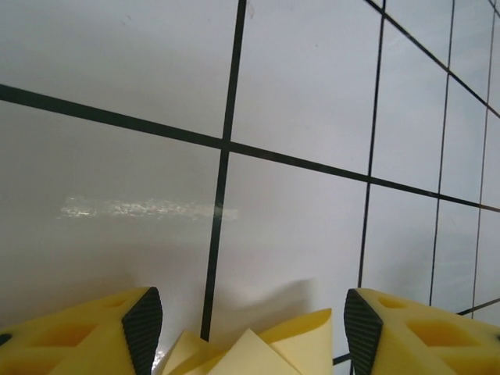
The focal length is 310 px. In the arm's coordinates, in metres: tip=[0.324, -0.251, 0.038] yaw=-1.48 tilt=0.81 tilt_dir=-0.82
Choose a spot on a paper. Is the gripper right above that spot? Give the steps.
Paper: at (295, 347)
Where the gripper would land: (206, 281)
Error right in the image ≈ 0.032 m
Error up in the image ≈ -0.028 m
Image right, in the arm's axes = (cos(yaw), sin(yaw)) = (cos(-1.48), sin(-1.48)) = (0.091, -0.996)
Image up, in the arm's axes = (-sin(yaw), cos(yaw)) = (0.996, 0.091)
Move = error right × image right + error up × image up = 0.032 × (0.091, -0.996) + (-0.028) × (0.996, 0.091) = (-0.025, -0.034) m
Goal = tip + move = (0.324, -0.251) + (-0.025, -0.034) = (0.299, -0.285) m
Distance to move = √((-0.025)² + (-0.034)²) = 0.042 m
Lined up (within 0.02 m)? 0.042 ≥ 0.02, so no
